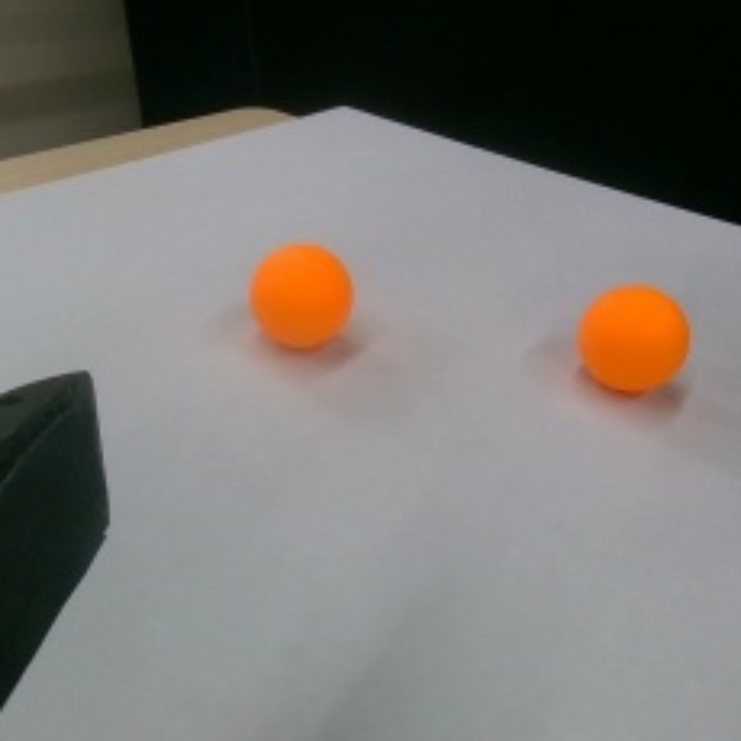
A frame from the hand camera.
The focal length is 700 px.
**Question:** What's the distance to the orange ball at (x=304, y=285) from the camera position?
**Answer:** 25.6 cm.

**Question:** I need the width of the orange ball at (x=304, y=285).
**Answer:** 3.7 cm.

